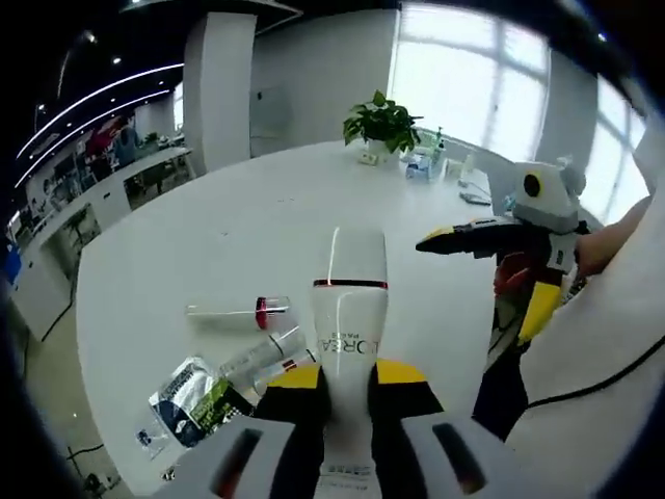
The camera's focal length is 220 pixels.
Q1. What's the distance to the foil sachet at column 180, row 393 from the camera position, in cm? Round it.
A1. about 19 cm

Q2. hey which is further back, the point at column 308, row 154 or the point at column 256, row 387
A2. the point at column 308, row 154

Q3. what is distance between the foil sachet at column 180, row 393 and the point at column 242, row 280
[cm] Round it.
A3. about 23 cm

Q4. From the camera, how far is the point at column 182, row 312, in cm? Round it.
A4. about 30 cm

